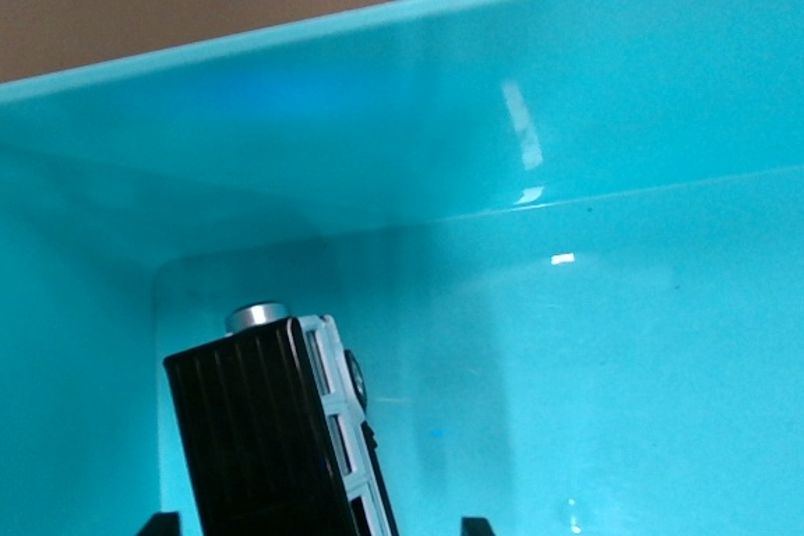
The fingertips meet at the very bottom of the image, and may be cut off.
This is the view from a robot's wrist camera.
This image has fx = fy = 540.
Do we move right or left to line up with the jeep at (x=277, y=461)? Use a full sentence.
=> To bring the tool in line with the jeep at (x=277, y=461), nudge it left.
